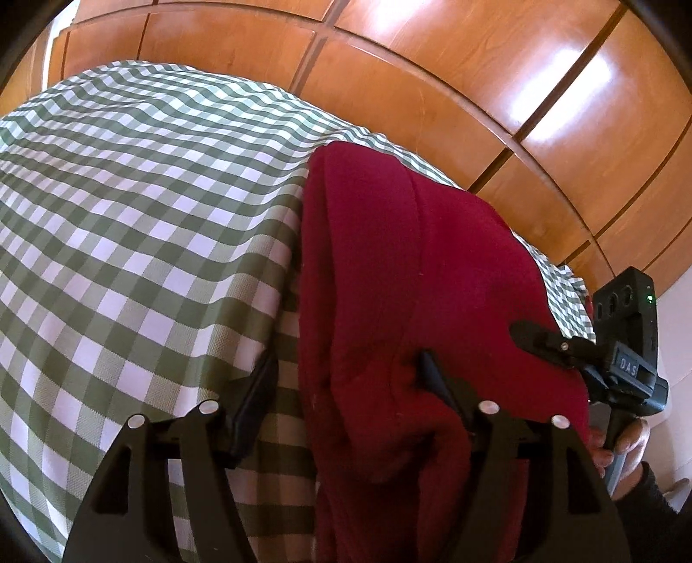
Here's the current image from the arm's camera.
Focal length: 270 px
[request] I want to know how far the green-and-white checked cloth near 129,216 is from the camera. Answer in meters. Return JSON.
[reply] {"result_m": 0.123}
[request] Can you see whether the dark red garment near 411,277 or the surface at 294,215 is farther from the camera? Return JSON.
[reply] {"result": "surface at 294,215"}
[request] What is the direct line distance between the green-and-white checked cloth near 129,216 and the dark red garment near 411,277? Answer in meters. Return JSON.
[reply] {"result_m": 0.173}
[request] camera to the surface at 302,73 distance pls
Answer in meters. Return JSON.
[reply] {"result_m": 0.332}
[request] Need depth of the surface at 432,380 from the camera. Answer in meters. Return JSON.
[reply] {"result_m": 0.100}
